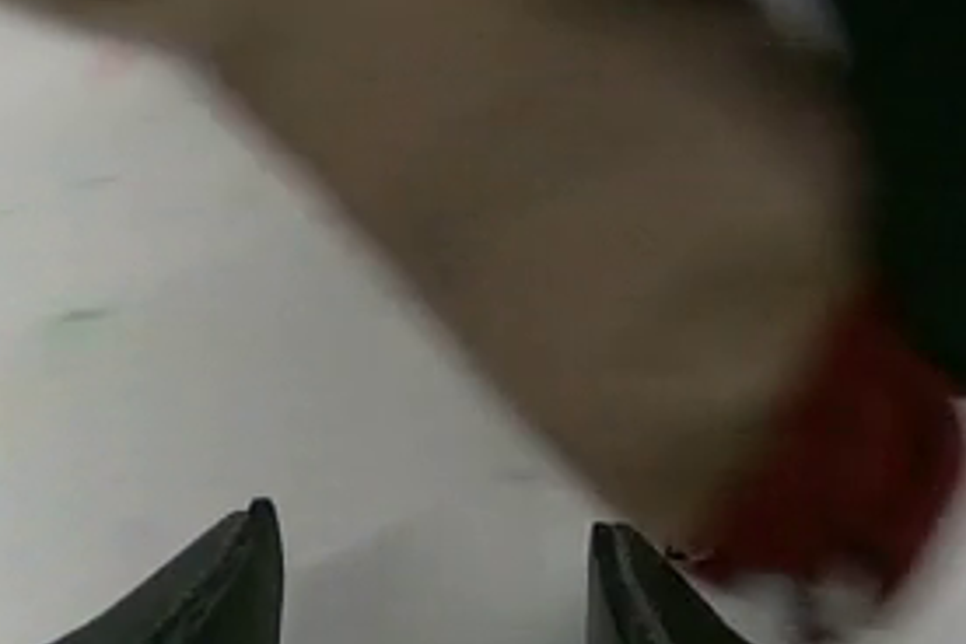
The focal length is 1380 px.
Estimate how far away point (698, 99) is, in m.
0.207
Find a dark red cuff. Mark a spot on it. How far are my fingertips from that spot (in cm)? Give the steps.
Where the fingertips would meet: pixel (430, 550), depth ≈ 14.9 cm
Dark red cuff: pixel (845, 498), depth ≈ 18.9 cm
Ahead = object depth − fingertip depth = 18.9 − 14.9 = 4.0 cm
Right of the fingertips ≈ 5.6 cm
Down from the fingertips ≈ -0.2 cm
Straight-line distance = √(ahead² + right² + down²) = √(4.0² + 5.6² + (-0.2)²) = 6.9 cm
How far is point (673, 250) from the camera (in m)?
0.198
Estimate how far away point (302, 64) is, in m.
0.198
